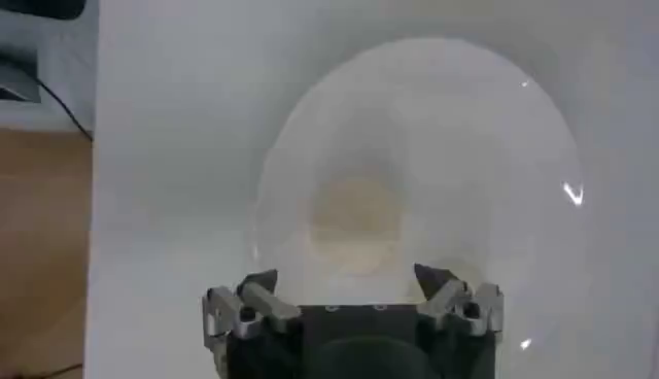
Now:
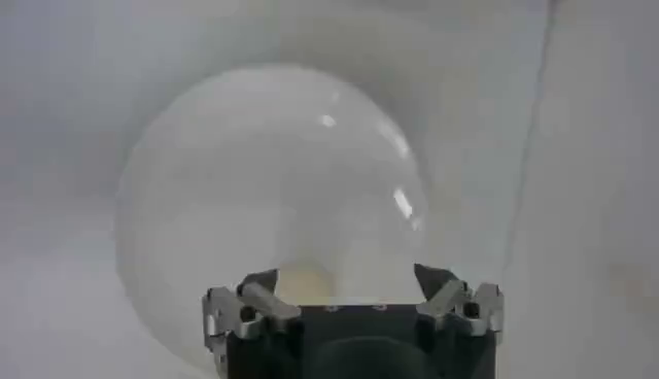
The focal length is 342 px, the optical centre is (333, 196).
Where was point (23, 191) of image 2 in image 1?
[159, 219]
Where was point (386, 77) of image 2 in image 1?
[522, 53]
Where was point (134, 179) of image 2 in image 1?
[266, 197]
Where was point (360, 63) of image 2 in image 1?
[492, 39]
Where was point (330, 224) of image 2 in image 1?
[468, 227]
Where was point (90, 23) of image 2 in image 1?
[207, 32]
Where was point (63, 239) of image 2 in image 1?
[200, 266]
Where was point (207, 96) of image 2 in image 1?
[333, 97]
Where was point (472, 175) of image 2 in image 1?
[625, 157]
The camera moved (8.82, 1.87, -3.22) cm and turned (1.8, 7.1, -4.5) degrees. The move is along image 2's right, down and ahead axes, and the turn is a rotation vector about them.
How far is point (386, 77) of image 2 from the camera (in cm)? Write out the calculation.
Match in image 1: (522, 53)
Lens distortion: small
With the camera's turn undone = (522, 53) rotated by (-1.8, -7.1, 4.5) degrees = (477, 86)
Shift in x = 477 - 386 = 91 px
Pixels from centre = 477 - 333 = 144 px
Depth = (focal length * move right - pixels from centre * move ahead) / shift = (342 * 8.82 - 144 * (-3.22)) / 91 = (3016.44 - (-463.68)) / 91 = 3480.12 / 91 = 38.2 cm
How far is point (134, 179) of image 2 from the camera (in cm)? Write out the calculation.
Match in image 1: (266, 197)
Lens distortion: small
With the camera's turn undone = (266, 197) rotated by (-1.8, -7.1, 4.5) degrees = (220, 201)
Shift in x = 220 - 134 = 86 px
Pixels from centre = 220 - 333 = -113 px
Depth = (focal length * move right - pixels from centre * move ahead) / shift = (342 * 8.82 - (-113) * (-3.22)) / 86 = (3016.44 - 363.86) / 86 = 2652.58 / 86 = 30.8 cm
